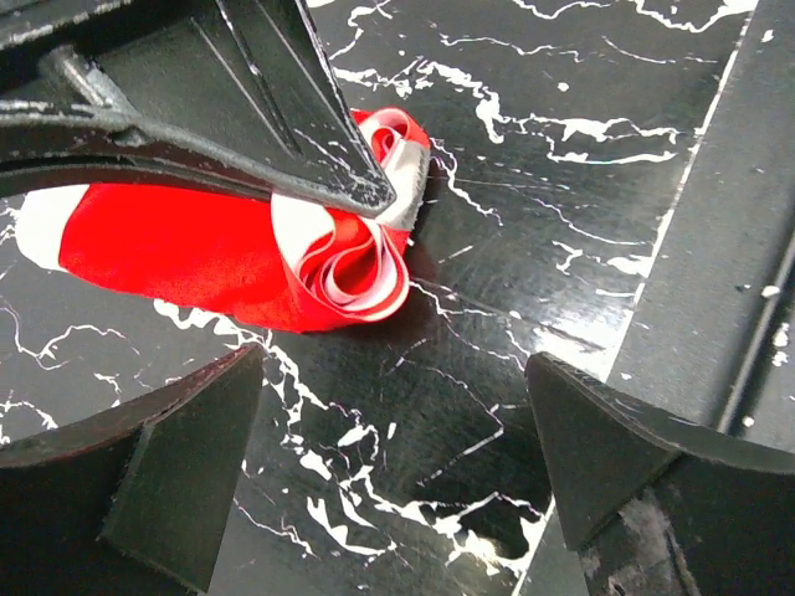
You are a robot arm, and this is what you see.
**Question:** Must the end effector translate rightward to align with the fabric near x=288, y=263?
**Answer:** No

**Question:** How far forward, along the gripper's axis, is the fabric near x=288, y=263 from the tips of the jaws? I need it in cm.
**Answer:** Approximately 2.2 centimetres

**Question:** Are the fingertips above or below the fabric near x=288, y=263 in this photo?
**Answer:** Below

